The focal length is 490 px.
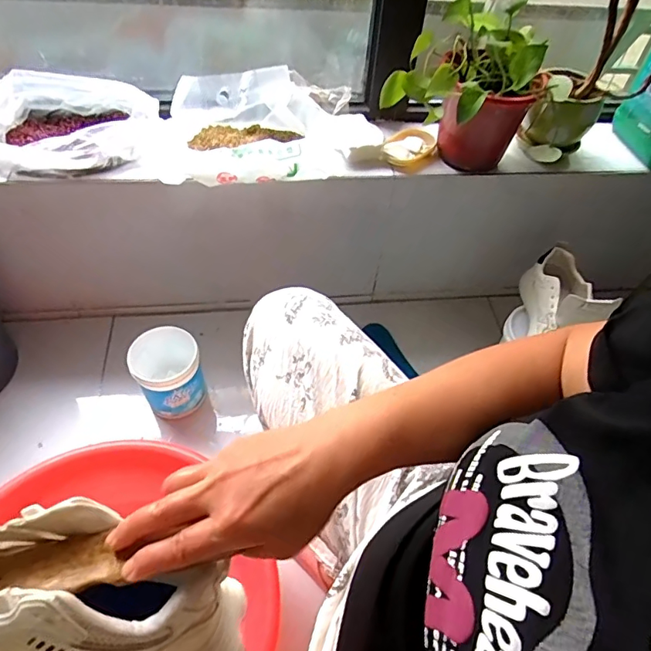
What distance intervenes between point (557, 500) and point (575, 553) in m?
0.025

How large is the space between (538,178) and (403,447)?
66.9 centimetres

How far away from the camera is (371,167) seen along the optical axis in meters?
0.816

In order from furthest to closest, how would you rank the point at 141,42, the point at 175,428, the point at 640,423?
the point at 141,42 → the point at 175,428 → the point at 640,423

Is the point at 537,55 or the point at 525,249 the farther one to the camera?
the point at 525,249

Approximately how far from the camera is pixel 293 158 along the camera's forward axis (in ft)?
2.389

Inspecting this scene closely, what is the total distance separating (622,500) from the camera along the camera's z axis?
21.3 cm

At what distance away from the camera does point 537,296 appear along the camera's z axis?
840 mm

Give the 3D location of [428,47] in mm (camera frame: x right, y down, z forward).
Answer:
(156, -421, 725)

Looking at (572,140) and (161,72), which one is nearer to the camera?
(572,140)

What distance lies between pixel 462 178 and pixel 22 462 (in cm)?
86.8

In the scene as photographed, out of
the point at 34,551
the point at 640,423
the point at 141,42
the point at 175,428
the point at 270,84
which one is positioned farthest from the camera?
the point at 141,42

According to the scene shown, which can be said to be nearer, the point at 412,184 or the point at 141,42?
the point at 412,184

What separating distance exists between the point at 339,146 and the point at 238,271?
1.160ft

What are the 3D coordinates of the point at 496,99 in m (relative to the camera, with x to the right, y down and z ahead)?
(0.242, -0.319, 0.675)

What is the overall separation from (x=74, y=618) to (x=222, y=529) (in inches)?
3.92

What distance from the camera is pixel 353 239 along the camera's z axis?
94.6cm

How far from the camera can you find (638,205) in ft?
2.868

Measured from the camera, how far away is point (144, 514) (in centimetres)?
31.9

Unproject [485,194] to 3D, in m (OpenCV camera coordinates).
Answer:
(0.285, -0.233, 0.857)

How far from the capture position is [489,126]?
0.745 m

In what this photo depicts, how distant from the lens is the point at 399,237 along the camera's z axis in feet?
3.106

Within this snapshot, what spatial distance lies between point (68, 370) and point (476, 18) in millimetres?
957
